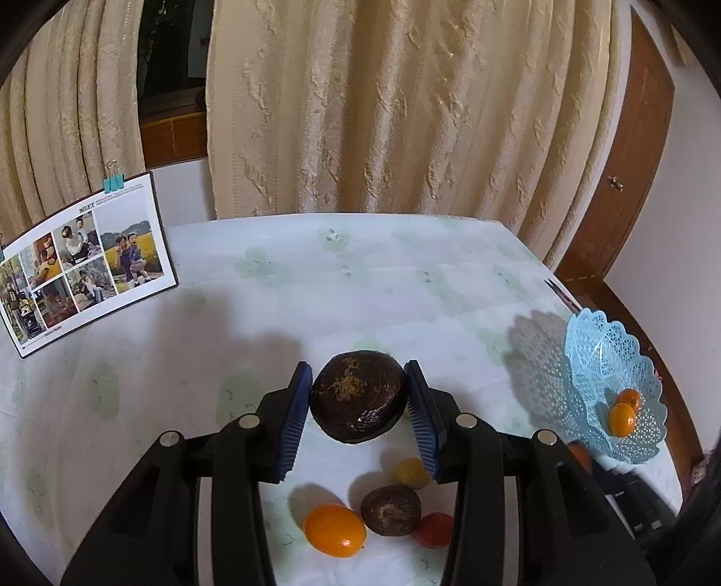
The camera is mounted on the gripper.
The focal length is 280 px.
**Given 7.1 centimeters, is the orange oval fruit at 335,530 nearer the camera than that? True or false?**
false

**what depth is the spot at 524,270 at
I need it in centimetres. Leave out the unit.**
41.1

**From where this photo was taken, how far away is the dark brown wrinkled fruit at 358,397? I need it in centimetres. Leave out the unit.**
10.3

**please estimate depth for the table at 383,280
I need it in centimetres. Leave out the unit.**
34.0

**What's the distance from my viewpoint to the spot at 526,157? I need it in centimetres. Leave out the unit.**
63.7

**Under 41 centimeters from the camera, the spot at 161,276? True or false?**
true

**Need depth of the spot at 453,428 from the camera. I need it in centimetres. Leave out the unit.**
7.0

